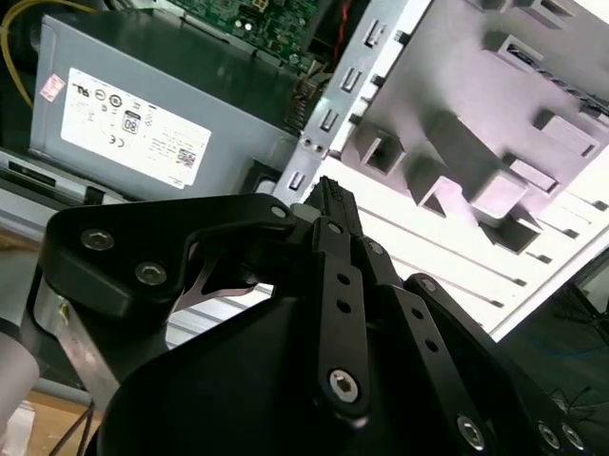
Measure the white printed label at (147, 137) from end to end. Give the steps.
Actual size: about 7.8 cm
Edge pixels: (65, 102), (201, 160)
Size in the image = sqrt((201 - 65)^2 + (160 - 102)^2) = 148 px
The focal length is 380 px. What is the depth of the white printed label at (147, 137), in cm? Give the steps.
Distance from the camera = focal length * actual size / size in the image = 380 * 7.8 / 148 = 20.0 cm
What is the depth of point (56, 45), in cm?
18.8
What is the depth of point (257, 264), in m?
0.113
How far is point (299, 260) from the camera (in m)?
0.116
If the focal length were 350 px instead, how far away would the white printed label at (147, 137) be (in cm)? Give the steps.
Distance from the camera = focal length * actual size / size in the image = 350 * 7.8 / 148 = 18.4 cm
